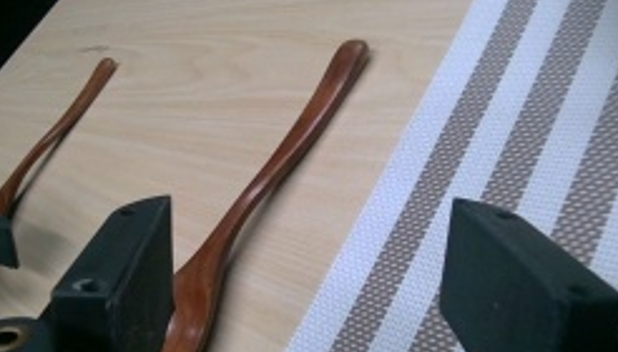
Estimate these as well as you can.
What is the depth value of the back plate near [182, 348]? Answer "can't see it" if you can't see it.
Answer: can't see it
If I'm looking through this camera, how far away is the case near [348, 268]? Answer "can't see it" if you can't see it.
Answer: can't see it
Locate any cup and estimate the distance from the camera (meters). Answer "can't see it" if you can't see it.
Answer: can't see it
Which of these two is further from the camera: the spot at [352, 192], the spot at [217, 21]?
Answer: The spot at [217, 21]
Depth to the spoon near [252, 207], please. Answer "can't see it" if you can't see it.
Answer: 0.204 meters
